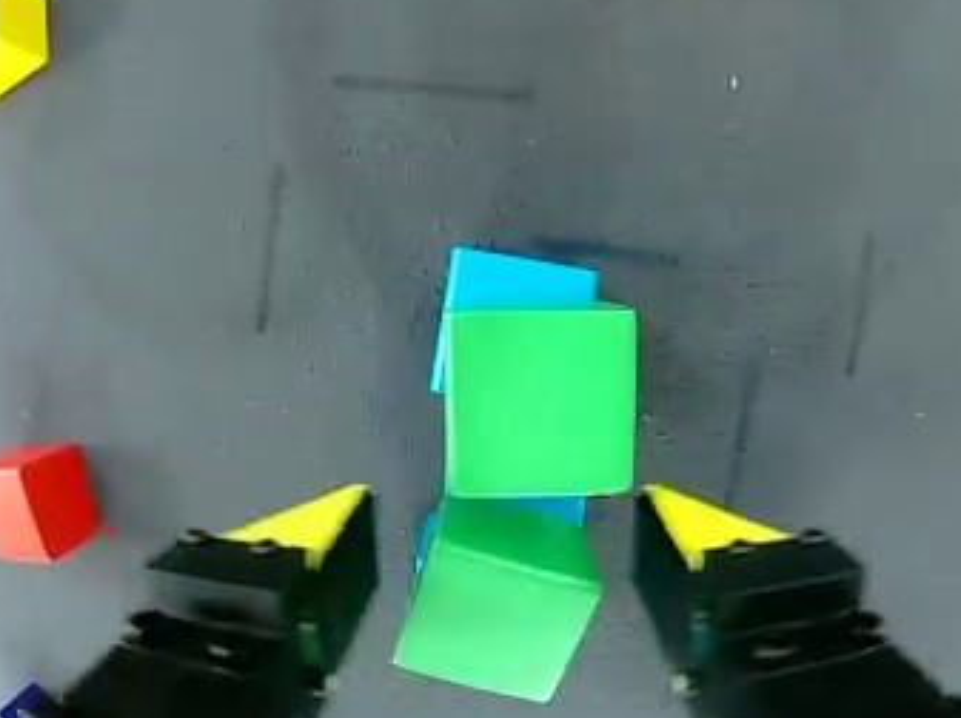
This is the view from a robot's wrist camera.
Prompt: After mirroring the image left-to-right, which would appear higher, the red cube at column 35, row 505 or the blue cube at column 486, row 277? Answer in JSON.
Response: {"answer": "the blue cube"}

Prompt: If you stuck a marker halfway between the blue cube at column 486, row 277 and the red cube at column 35, row 505, which side of the marker would the red cube at column 35, row 505 be on, right or left? Answer in JSON.
Response: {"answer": "left"}

Prompt: If columns are counted from the image's right edge, is the blue cube at column 486, row 277's column number minus the red cube at column 35, row 505's positive or negative? Answer in JSON.
Response: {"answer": "negative"}

